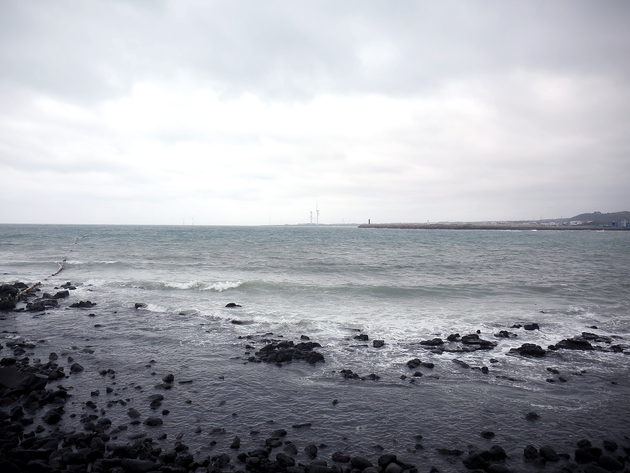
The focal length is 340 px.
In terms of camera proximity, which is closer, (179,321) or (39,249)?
(179,321)

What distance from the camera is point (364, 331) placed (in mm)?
14621

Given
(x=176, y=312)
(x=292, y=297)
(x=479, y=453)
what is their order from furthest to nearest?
(x=292, y=297), (x=176, y=312), (x=479, y=453)

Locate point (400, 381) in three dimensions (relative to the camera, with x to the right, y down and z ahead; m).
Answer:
(2.47, 4.19, 9.86)

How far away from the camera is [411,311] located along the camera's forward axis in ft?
59.2

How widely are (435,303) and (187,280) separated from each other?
57.5 ft

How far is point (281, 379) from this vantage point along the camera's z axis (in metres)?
9.79

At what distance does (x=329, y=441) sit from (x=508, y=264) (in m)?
34.8

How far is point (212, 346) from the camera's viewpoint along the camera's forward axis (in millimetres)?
12318

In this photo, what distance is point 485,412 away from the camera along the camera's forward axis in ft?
27.4

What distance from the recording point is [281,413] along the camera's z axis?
26.3 feet

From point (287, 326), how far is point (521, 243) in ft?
237

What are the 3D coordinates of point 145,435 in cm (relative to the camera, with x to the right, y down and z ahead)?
(-356, 417, 696)

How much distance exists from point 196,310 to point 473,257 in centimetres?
3519

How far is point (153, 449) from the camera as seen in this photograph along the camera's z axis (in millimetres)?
6405

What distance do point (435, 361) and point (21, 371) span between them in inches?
485

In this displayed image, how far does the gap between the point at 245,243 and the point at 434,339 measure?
5250 cm

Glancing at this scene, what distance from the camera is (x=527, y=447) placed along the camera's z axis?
6.89 m

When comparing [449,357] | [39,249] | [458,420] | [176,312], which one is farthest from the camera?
[39,249]

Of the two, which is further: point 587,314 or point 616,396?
point 587,314

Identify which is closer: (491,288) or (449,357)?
(449,357)

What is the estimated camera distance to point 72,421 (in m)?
7.36

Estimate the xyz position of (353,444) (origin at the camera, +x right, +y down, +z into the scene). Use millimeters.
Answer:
(773, 4256, 6929)
